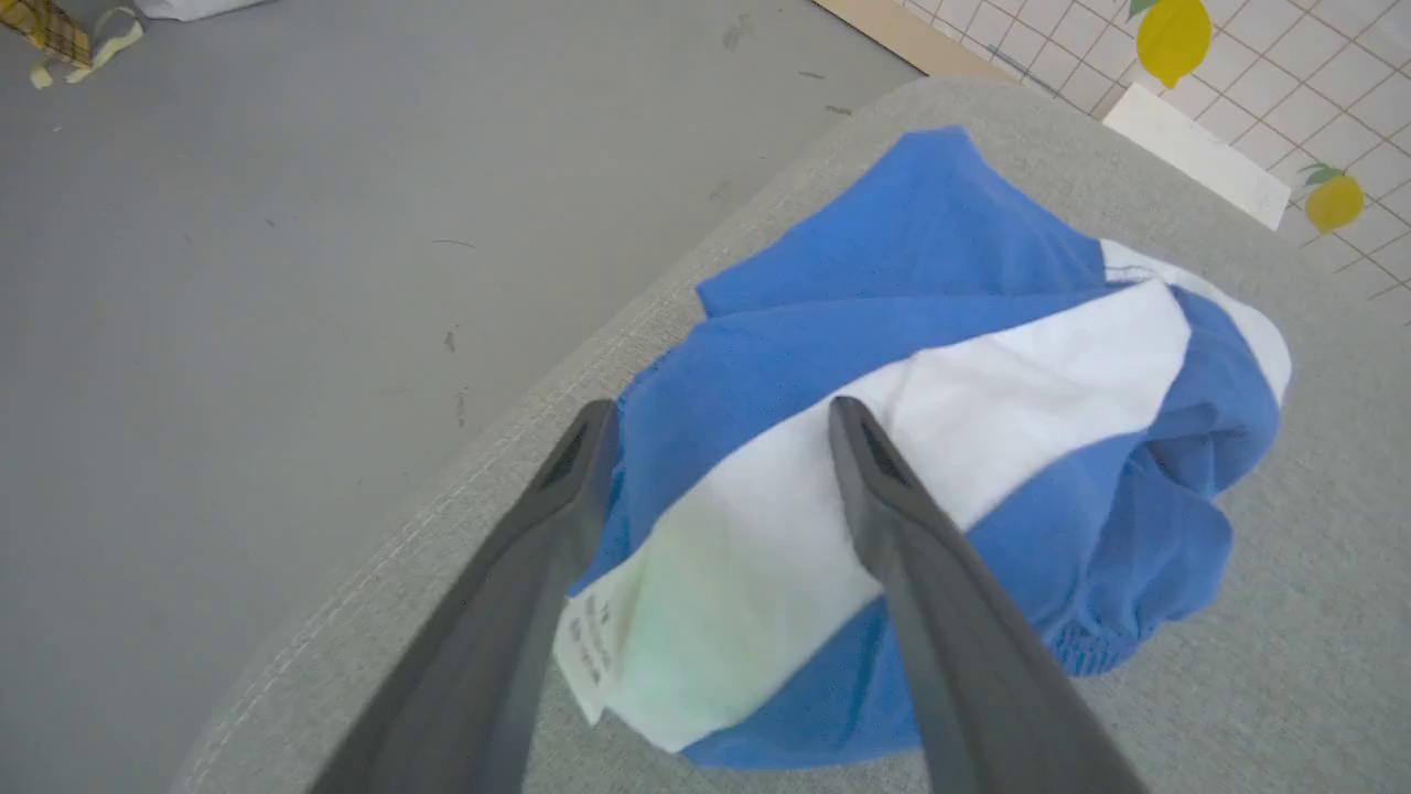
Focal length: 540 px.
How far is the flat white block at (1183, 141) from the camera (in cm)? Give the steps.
Real span ≈ 22.2 cm
Edges: (1118, 101), (1285, 206)
Span in the image = √((1285 − 1118)² + (206 − 101)²) = 197 px
Distance from the camera = focal length × real span ÷ span in the image = 540 × 22.2 ÷ 197 = 60.9 cm
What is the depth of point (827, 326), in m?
0.13
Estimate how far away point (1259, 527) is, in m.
0.18
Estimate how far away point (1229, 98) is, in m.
0.57
